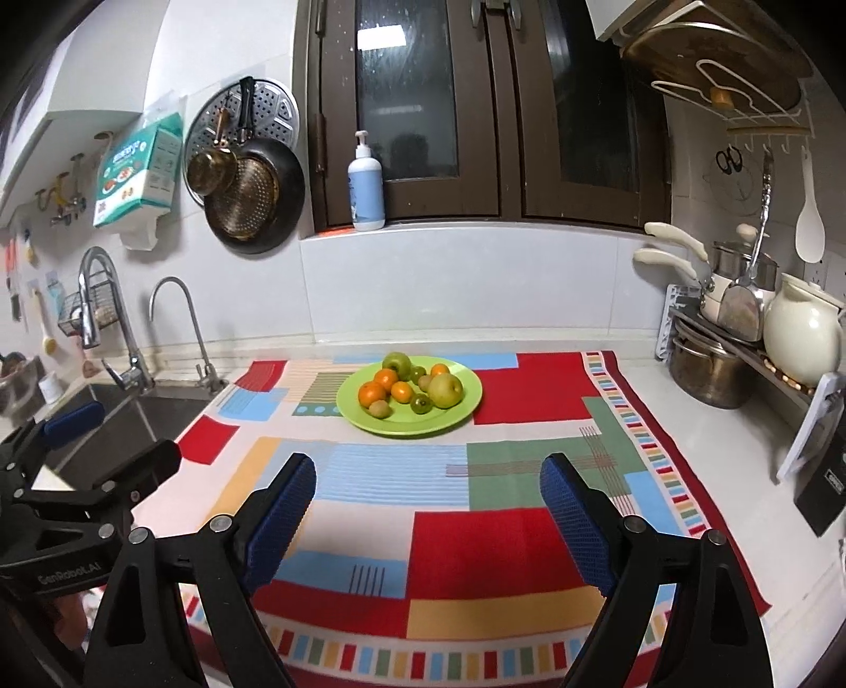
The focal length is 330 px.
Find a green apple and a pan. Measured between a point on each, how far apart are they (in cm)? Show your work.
Green apple: pixel (444, 390), depth: about 44.5 cm
Pan: pixel (257, 211), depth: about 46.7 cm
Difference across the image: about 44.1 cm
Depth difference = 46.7 - 44.5 = 2.2 cm
Distance = sqrt(difference across the image^2 + depth difference^2) = sqrt(44.1^2 + 2.2^2) = 44.2 cm
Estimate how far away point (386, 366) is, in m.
0.525
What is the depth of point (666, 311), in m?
0.511
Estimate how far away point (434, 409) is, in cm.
46.3
